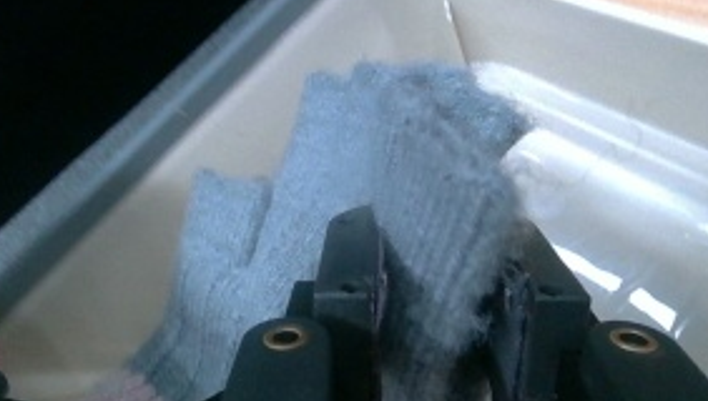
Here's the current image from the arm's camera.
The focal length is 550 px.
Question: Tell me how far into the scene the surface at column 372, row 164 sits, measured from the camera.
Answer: Estimated at 13.0 centimetres.

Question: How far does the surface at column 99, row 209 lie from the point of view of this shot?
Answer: Maybe 19.7 centimetres.

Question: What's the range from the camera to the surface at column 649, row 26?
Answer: Maybe 18.1 centimetres.

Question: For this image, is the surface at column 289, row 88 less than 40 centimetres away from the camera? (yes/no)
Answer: yes

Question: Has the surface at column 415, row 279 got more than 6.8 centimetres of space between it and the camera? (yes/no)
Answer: yes

